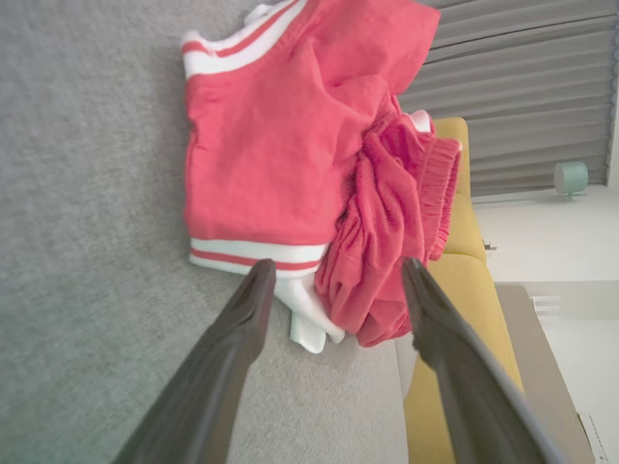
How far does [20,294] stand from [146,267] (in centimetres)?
3.6

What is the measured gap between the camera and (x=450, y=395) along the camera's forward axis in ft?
0.213

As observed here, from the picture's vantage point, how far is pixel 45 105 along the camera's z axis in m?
0.097

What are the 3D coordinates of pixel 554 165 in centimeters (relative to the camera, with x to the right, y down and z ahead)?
(239.5, -65.4, 285.3)

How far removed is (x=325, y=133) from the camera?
0.443 feet

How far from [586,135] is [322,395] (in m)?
4.072

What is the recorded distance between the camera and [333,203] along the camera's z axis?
0.153 meters

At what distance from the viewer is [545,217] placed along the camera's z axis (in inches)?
101.98

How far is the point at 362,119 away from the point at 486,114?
3785 millimetres

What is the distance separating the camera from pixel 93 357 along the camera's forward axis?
0.340 ft

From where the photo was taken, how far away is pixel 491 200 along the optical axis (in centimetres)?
331.9

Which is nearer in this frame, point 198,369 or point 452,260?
point 198,369

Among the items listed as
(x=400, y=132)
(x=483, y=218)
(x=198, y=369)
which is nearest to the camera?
(x=198, y=369)

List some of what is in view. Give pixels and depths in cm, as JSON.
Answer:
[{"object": "garment", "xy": [286, 160], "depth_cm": 12.8}]

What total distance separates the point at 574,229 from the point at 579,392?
1481 millimetres

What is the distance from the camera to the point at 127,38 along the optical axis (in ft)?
0.398

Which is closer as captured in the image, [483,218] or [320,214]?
[320,214]

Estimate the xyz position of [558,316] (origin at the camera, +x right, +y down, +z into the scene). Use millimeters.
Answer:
(1518, 516, 1738)
